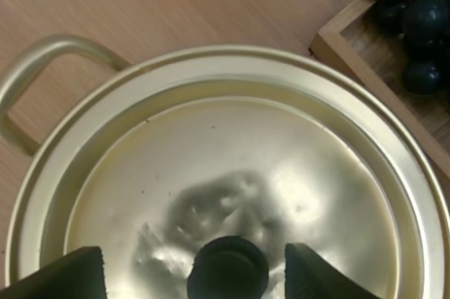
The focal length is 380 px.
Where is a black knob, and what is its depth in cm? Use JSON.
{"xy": [228, 282], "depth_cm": 11.7}
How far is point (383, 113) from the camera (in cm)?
14.3
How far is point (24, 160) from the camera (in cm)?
22.2
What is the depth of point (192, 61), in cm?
14.2
